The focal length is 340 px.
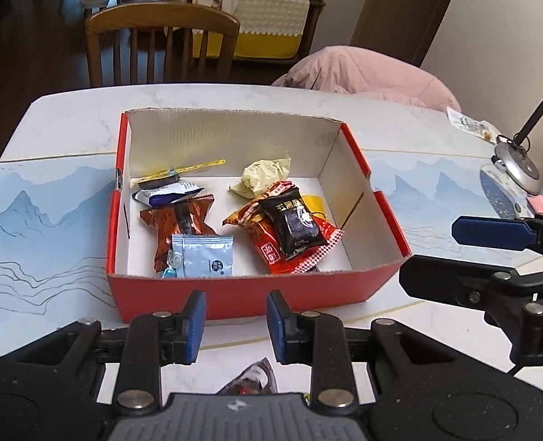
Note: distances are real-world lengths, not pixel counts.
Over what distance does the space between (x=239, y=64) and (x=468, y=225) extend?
2.19 metres

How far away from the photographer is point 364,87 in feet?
2.87

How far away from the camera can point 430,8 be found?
6.845 ft

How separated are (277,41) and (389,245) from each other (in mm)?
1957

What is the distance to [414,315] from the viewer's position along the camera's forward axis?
412 mm

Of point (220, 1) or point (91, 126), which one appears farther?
point (220, 1)

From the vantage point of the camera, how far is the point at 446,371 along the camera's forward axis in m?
0.07

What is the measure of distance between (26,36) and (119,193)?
3.00m

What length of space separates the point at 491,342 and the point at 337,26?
7.349 ft

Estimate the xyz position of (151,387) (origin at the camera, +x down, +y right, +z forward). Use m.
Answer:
(0.035, -0.024, 0.062)

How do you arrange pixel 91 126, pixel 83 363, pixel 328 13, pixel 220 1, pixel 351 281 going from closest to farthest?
1. pixel 83 363
2. pixel 351 281
3. pixel 91 126
4. pixel 220 1
5. pixel 328 13

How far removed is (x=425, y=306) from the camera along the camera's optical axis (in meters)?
0.42

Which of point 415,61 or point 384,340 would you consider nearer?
point 384,340

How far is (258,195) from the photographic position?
1.400 ft

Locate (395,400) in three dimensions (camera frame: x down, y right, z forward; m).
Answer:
(0.036, 0.026, 0.059)

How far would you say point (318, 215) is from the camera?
1.478 feet

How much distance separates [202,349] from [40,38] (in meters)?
2.98

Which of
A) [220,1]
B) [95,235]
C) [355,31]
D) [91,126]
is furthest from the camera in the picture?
[355,31]

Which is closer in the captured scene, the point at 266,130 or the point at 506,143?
the point at 266,130

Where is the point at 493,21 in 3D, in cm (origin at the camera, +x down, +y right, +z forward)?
(-69.4, 81.8, 87.6)

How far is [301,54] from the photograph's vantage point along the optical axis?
209.3 centimetres

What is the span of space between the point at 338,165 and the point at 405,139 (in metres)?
0.30

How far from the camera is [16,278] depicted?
0.998 ft
